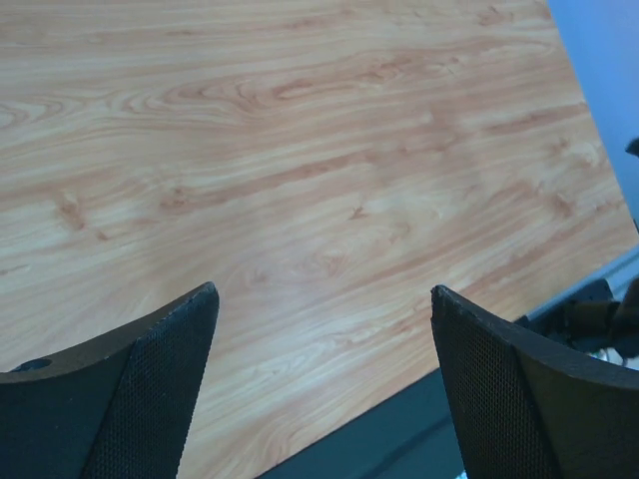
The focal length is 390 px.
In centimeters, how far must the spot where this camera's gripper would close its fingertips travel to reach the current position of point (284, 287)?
25.6

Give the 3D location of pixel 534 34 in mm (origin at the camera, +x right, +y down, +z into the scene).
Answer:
(346, -345, 639)

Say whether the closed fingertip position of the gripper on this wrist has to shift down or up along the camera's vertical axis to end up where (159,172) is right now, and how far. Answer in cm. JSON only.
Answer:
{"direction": "up", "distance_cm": 8.8}

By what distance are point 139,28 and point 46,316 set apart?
0.288 metres

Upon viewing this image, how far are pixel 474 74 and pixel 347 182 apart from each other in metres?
0.285

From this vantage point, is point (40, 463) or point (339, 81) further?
point (339, 81)

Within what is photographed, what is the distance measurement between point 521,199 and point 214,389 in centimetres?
47.9

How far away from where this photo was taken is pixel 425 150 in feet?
1.656

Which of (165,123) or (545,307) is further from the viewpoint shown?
(545,307)

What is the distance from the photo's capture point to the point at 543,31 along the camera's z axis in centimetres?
64.9

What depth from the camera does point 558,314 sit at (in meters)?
0.533

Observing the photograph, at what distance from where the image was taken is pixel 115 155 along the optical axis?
35.9 cm

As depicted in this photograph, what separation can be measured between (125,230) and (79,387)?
320mm

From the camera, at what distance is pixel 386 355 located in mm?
433

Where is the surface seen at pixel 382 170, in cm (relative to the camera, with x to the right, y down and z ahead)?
(6.9, -8.8, 47.3)

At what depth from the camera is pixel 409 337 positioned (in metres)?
0.448

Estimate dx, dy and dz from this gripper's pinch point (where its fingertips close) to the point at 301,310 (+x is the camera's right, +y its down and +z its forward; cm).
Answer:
(-2.5, 5.0, 25.4)

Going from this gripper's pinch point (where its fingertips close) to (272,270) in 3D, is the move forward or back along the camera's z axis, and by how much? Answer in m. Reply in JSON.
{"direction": "forward", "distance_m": 0.250}

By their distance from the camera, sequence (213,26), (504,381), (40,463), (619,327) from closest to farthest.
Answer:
(40,463), (504,381), (213,26), (619,327)

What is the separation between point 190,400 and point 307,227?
310 millimetres

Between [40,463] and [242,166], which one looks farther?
[242,166]

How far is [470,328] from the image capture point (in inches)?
4.27

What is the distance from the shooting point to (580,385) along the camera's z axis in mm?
62

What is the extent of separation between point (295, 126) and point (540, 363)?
0.400 m

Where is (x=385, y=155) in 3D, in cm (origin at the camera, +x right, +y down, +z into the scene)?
(7.3, -10.7, 47.9)

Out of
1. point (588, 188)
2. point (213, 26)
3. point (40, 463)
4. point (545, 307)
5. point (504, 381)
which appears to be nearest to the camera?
point (40, 463)

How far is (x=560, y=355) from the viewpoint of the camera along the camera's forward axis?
8.2 centimetres
